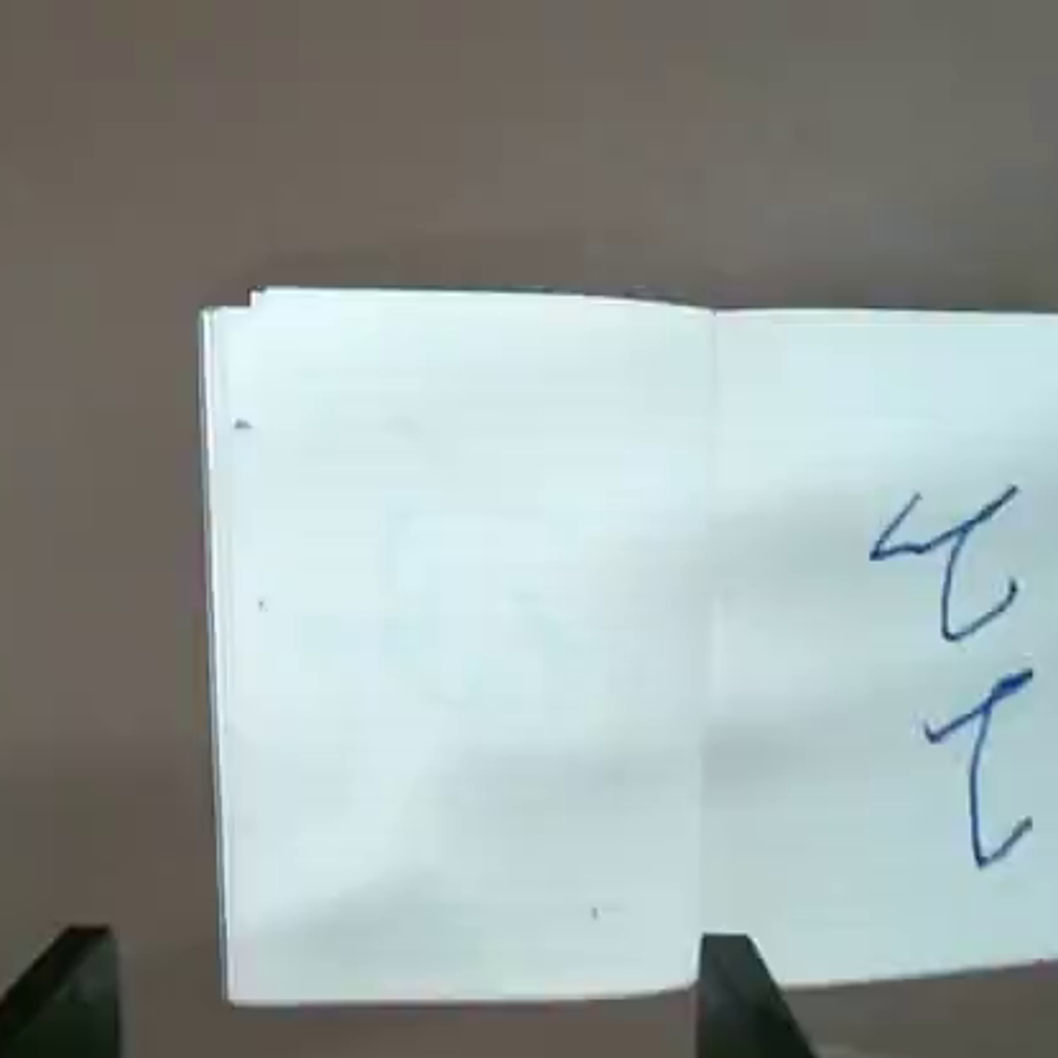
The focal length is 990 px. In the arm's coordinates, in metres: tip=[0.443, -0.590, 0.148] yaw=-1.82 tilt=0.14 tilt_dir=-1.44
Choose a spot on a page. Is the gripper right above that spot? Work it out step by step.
Page: at (911, 460)
Spot straight below the gripper: (386, 756)
Offset right in the picture ≈ 0.164 m
Offset up in the picture ≈ 0.090 m
Picture right, in the arm's axes = (cos(yaw), sin(yaw)) = (cos(-1.82), sin(-1.82)) = (-0.247, -0.969)
Picture up, in the arm's axes = (-sin(yaw), cos(yaw)) = (0.969, -0.247)
Move = offset right × picture right + offset up × picture up = 0.164 × (-0.247, -0.969) + 0.090 × (0.969, -0.247) = (0.047, -0.181) m
New position = tip + move = (0.443, -0.590) + (0.047, -0.181) = (0.490, -0.771) m
Distance to move = √(0.047² + (-0.181)²) = 0.187 m
Lined up (within 0.02 m)? 0.187 ≥ 0.02, so no
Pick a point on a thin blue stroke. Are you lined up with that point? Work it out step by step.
Thin blue stroke: at (1008, 687)
Spot straight below the gripper: (386, 756)
Offset right in the picture ≈ 0.199 m
Offset up in the picture ≈ 0.019 m
Picture right, in the arm's axes = (cos(yaw), sin(yaw)) = (cos(-1.82), sin(-1.82)) = (-0.247, -0.969)
Picture up, in the arm's axes = (-sin(yaw), cos(yaw)) = (0.969, -0.247)
Move = offset right × picture right + offset up × picture up = 0.199 × (-0.247, -0.969) + 0.019 × (0.969, -0.247) = (-0.031, -0.198) m
New position = tip + move = (0.443, -0.590) + (-0.031, -0.198) = (0.412, -0.788) m
Distance to move = √((-0.031)² + (-0.198)²) = 0.200 m
Lined up (within 0.02 m)? 0.200 ≥ 0.02, so no
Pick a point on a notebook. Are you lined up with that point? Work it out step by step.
Notebook: at (646, 625)
Spot straight below the gripper: (386, 756)
Offset right in the picture ≈ 0.080 m
Offset up in the picture ≈ 0.040 m
Picture right, in the arm's axes = (cos(yaw), sin(yaw)) = (cos(-1.82), sin(-1.82)) = (-0.247, -0.969)
Picture up, in the arm's axes = (-sin(yaw), cos(yaw)) = (0.969, -0.247)
Move = offset right × picture right + offset up × picture up = 0.080 × (-0.247, -0.969) + 0.040 × (0.969, -0.247) = (0.019, -0.087) m
New position = tip + move = (0.443, -0.590) + (0.019, -0.087) = (0.462, -0.677) m
Distance to move = √(0.019² + (-0.087)²) = 0.089 m
Lined up (within 0.02 m)? 0.089 ≥ 0.02, so no
